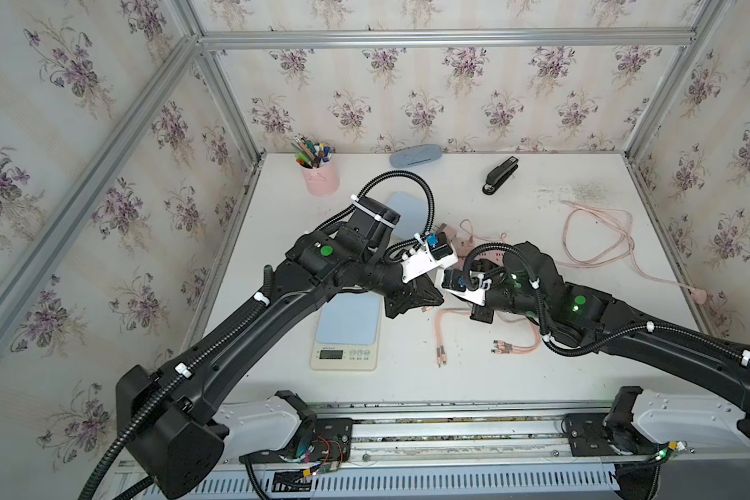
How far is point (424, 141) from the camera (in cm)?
122.6
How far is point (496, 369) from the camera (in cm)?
82.9
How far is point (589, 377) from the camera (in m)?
0.817
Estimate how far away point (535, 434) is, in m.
0.759
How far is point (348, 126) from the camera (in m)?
1.184
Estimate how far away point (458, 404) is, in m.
0.806
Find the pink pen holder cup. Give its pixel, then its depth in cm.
(324, 181), 105.5 cm
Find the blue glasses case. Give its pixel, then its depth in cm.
(405, 158), 116.9 cm
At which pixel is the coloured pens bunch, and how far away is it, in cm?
(312, 156), 107.4 cm
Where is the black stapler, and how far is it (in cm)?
(496, 177), 110.4 cm
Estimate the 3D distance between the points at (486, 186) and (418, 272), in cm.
56.0
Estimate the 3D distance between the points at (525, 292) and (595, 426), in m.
0.377
